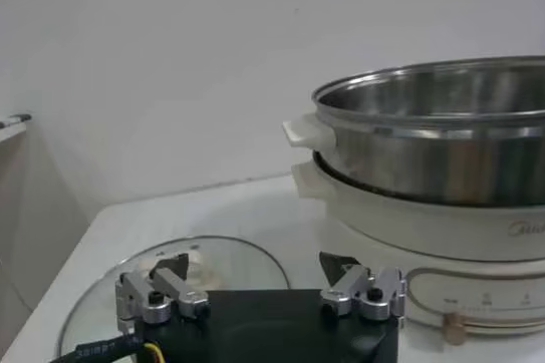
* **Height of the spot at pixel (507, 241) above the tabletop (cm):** 11.1
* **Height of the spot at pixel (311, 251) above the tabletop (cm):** 0.0
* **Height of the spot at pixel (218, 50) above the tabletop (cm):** 27.7
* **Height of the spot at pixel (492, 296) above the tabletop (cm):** 5.7
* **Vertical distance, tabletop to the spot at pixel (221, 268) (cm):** 0.0
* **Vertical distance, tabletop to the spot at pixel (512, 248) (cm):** 10.4
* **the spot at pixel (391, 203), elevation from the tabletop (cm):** 13.9
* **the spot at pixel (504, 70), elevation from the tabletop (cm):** 20.0
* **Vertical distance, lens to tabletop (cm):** 29.4
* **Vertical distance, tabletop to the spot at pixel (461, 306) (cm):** 4.4
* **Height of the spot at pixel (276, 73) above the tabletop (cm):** 21.7
